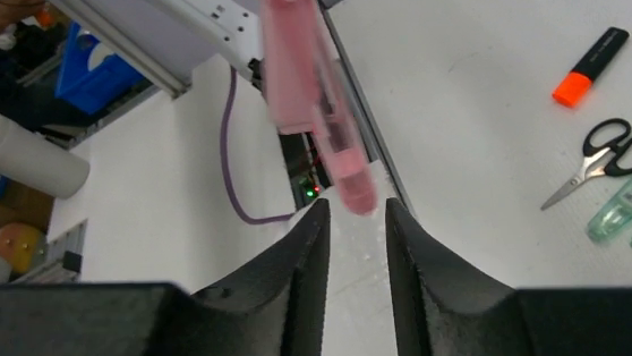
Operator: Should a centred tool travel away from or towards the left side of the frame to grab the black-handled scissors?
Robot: away from
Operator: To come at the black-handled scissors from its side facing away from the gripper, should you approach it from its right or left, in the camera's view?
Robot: right
